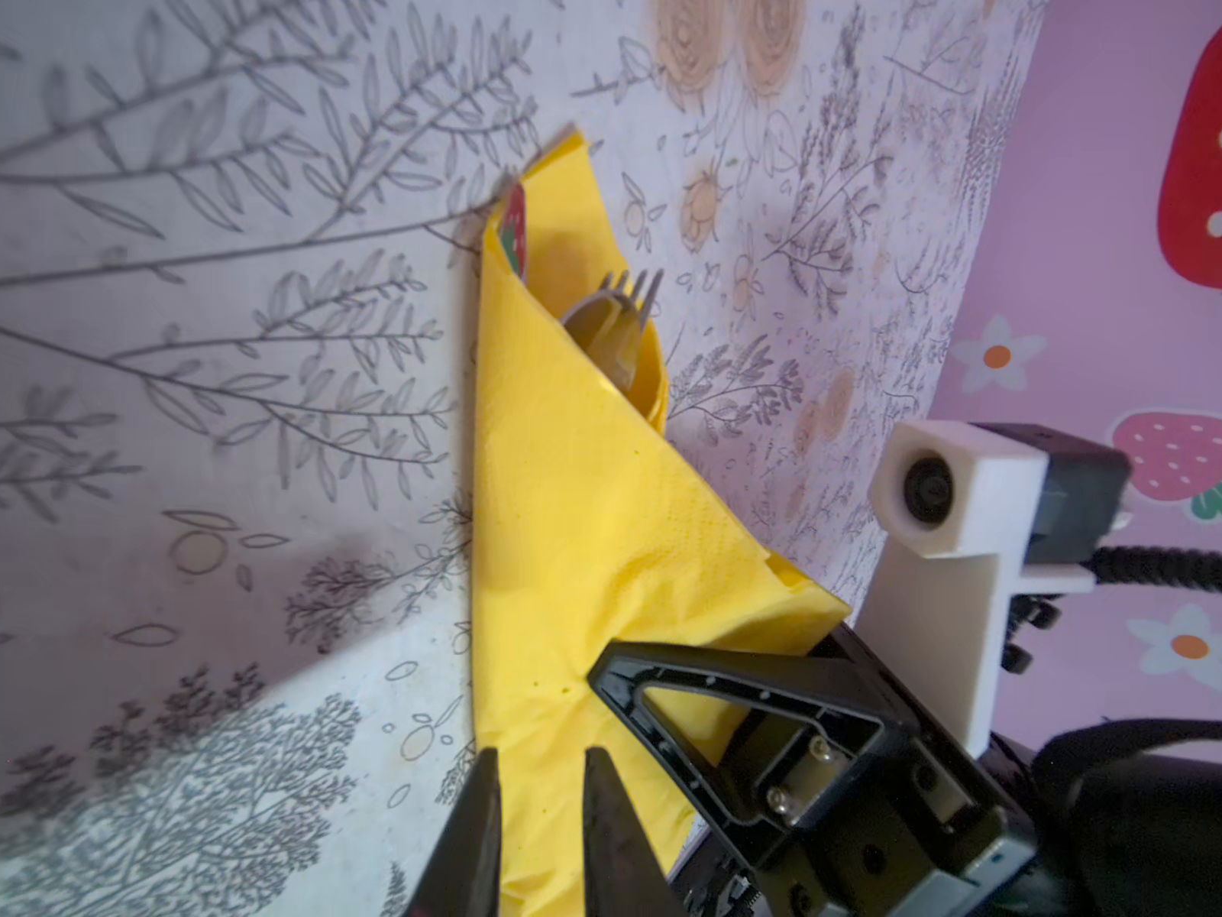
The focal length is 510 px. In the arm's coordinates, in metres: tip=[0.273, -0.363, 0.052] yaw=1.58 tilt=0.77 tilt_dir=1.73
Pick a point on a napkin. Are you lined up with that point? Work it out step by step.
Napkin: at (589, 515)
Spot straight below the gripper: (421, 664)
Error right in the picture: about 0.035 m
Error up in the picture: about 0.032 m
Picture right, in the arm's axes = (cos(yaw), sin(yaw)) = (cos(1.58), sin(1.58)) = (-0.009, 1.000)
Picture up, in the arm's axes = (-sin(yaw), cos(yaw)) = (-1.000, -0.009)
Move = error right * picture right + error up * picture up = 0.035 * (-0.009, 1.000) + 0.032 * (-1.000, -0.009) = (-0.032, 0.035) m
New position = tip + move = (0.273, -0.363) + (-0.032, 0.035) = (0.241, -0.328) m
Length of the move = sqrt((-0.032)^2 + 0.035^2) = 0.047 m
Lined up (within 0.02 m)? 0.047 >= 0.02, so no
